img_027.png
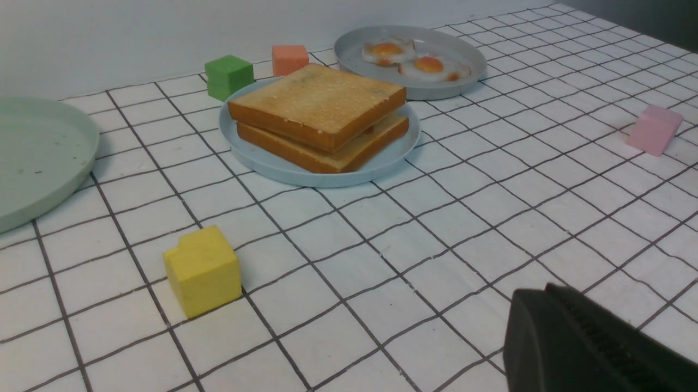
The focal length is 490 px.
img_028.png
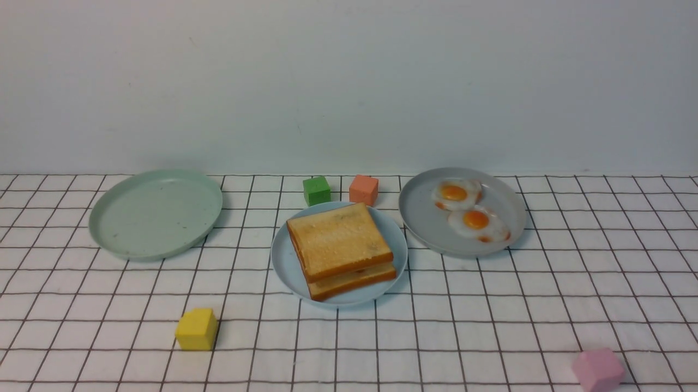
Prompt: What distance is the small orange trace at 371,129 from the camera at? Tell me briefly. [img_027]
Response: About 46.4 cm from the camera.

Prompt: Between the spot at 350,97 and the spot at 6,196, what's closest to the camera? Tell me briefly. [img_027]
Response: The spot at 6,196 is in front.

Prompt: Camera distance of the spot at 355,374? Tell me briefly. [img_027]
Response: Around 28.1 cm.

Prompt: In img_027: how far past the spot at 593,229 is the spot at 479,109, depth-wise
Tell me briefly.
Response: 17.3 cm.

